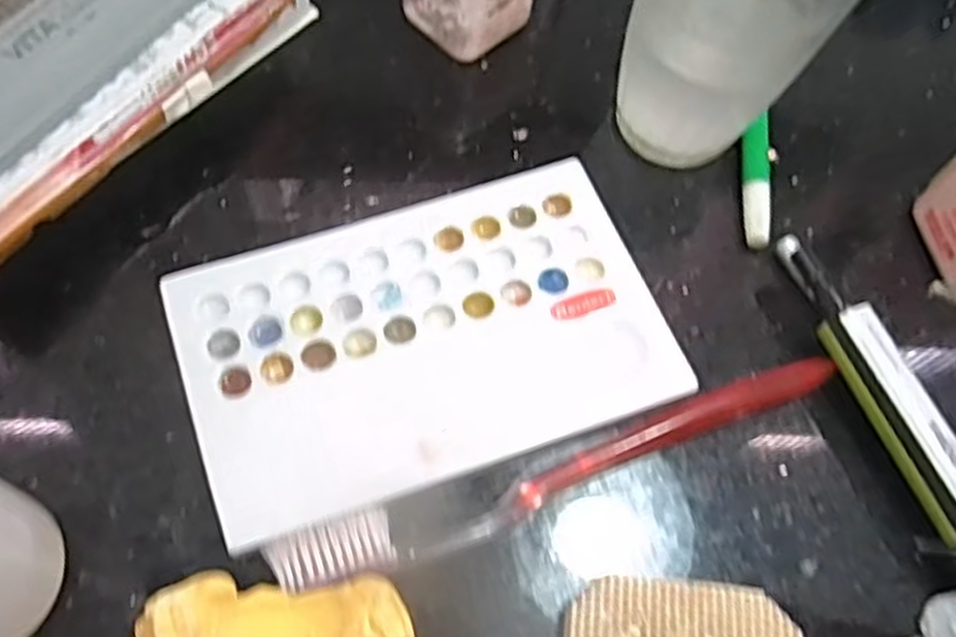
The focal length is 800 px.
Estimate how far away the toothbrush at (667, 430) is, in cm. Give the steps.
Edges: (273, 573), (829, 379)
True size across the line of sight ≈ 18.2 cm
Apparent size = √((829 - 273)² + (573 - 379)²) = 589 px
Distance from the camera = focal length · true size / apparent size = 800 · 18.2 / 589 = 24.7 cm
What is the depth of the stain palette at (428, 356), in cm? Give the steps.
Edges: (190, 421), (633, 261)
True size across the line of sight ≈ 15.4 cm
Apparent size = √((633 - 190)² + (421 - 261)²) = 471 px
Distance from the camera = focal length · true size / apparent size = 800 · 15.4 / 471 = 26.2 cm
